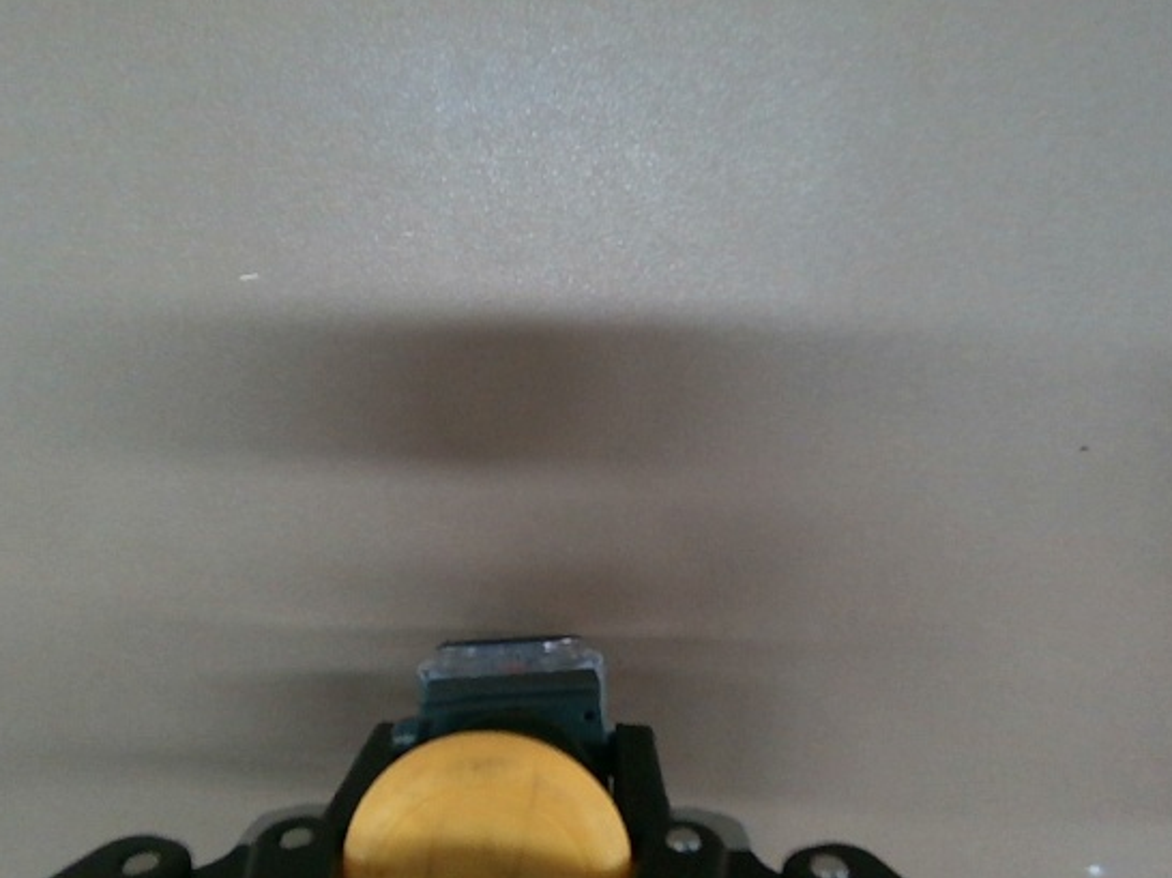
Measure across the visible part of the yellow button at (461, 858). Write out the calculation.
True size ≈ 3.7 cm
Edge pixels: (344, 858), (630, 858)
Apparent size = 630 - 344 = 286 px
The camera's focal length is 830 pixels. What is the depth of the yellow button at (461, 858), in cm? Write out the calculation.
Depth = focal length · true size / apparent size = 830 · 3.7 / 286 = 10.7 cm
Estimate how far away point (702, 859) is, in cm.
11.2
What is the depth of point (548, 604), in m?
0.18
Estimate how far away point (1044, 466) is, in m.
0.17
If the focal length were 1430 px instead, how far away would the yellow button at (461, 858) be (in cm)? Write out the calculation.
Depth = focal length · true size / apparent size = 1430 · 3.7 / 286 = 18.5 cm
